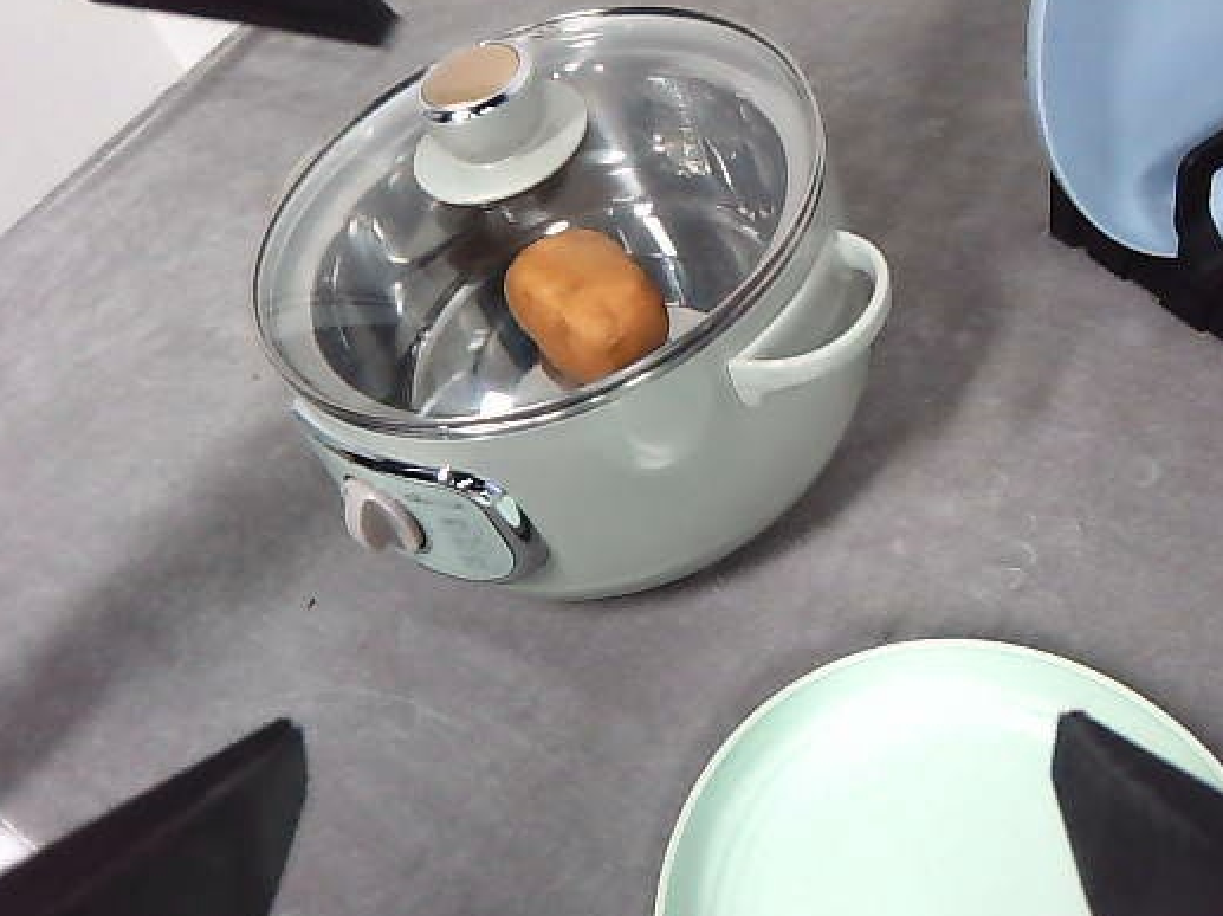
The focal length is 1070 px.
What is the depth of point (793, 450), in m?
0.416
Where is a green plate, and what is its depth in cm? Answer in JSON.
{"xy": [874, 900], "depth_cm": 36.9}
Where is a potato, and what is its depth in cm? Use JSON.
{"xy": [583, 301], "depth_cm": 45.0}
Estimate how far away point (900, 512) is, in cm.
46.4
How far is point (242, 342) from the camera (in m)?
0.654
